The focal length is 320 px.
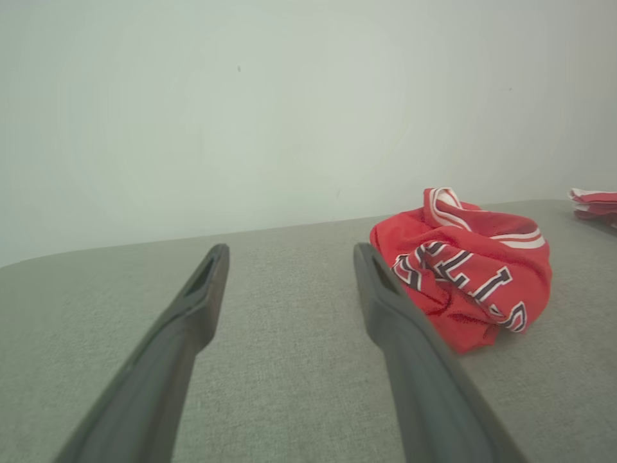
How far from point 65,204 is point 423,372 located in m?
0.699

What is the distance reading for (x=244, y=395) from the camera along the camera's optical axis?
22.1cm

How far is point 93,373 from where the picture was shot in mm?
234

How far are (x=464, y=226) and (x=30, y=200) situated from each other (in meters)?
0.717

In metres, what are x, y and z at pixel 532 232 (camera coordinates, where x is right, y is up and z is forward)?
(0.221, -0.001, 0.315)

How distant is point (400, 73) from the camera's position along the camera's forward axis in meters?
0.625

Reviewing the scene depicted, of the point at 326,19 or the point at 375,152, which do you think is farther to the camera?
the point at 375,152

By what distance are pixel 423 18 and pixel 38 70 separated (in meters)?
0.688

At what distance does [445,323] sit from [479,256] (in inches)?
2.49

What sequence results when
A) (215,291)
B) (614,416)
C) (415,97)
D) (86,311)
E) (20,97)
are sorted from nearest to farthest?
(215,291), (614,416), (86,311), (20,97), (415,97)

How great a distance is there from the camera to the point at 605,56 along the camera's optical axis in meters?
0.716

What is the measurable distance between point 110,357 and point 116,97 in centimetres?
46.8

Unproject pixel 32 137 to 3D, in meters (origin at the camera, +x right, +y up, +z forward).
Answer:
(-0.488, 0.167, 0.507)

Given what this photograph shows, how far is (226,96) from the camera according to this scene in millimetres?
563

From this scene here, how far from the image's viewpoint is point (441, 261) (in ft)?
0.864

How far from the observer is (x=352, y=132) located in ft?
2.110

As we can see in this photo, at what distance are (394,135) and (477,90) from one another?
0.199m

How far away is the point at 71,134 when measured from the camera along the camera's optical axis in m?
0.521

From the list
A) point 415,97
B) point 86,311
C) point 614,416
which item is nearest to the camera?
point 614,416

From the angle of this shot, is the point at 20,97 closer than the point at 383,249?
No

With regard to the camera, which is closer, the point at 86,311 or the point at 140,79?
the point at 86,311

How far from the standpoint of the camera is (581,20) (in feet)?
2.209

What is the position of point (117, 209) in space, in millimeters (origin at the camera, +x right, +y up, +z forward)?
(-376, 44, 584)
